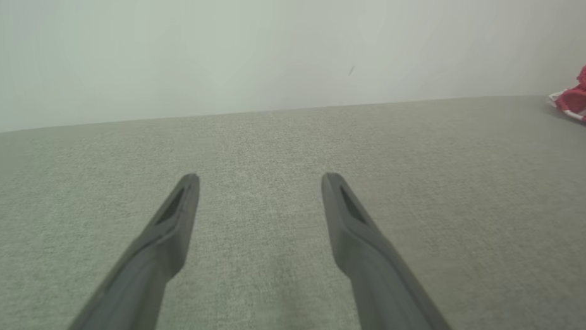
**Does the gap between the lens and the pale wall at <231, 16> exceed 0.2 m?
[A] Yes
[B] No**
[A]

**Say the depth of point <373, 271>.
[A] 0.043 m
[B] 0.082 m
[C] 0.023 m**
[B]

**whats closer to the camera point <291, 43> or point <473, 193>
[A] point <473, 193>
[B] point <291, 43>**
[A]

